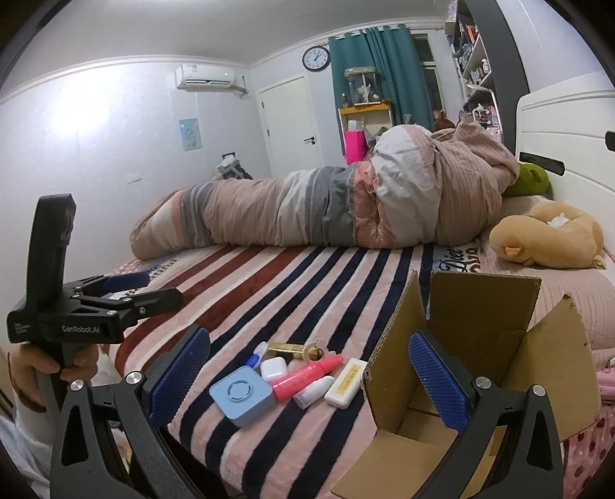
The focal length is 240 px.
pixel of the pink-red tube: <304, 377>
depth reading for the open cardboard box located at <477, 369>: 22.9 centimetres.
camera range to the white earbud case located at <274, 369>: 34.4 centimetres.
